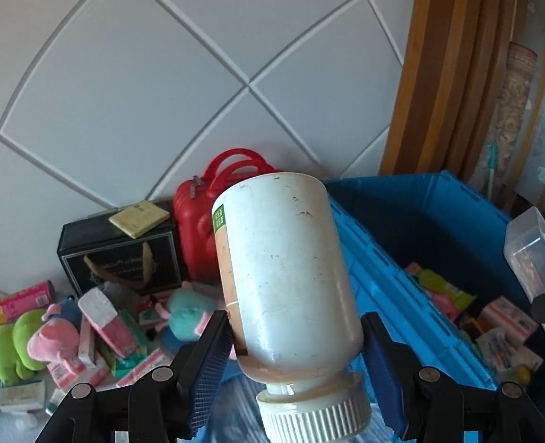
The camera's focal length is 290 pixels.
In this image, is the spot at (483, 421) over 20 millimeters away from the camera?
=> yes
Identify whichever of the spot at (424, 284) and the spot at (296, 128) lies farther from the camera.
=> the spot at (296, 128)
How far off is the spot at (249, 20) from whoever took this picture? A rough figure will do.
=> 538 millimeters
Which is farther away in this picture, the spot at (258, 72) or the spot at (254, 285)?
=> the spot at (258, 72)
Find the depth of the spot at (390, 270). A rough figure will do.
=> 336 millimeters
